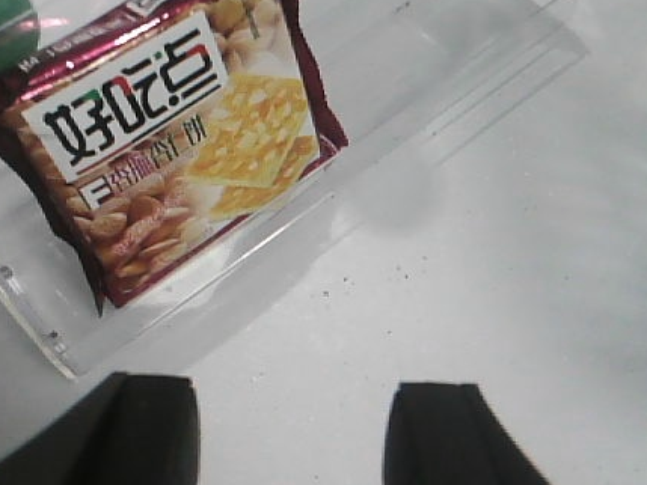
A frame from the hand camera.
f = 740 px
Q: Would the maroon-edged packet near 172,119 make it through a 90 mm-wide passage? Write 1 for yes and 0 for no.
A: 0
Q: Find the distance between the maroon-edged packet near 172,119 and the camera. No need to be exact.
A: around 302 mm
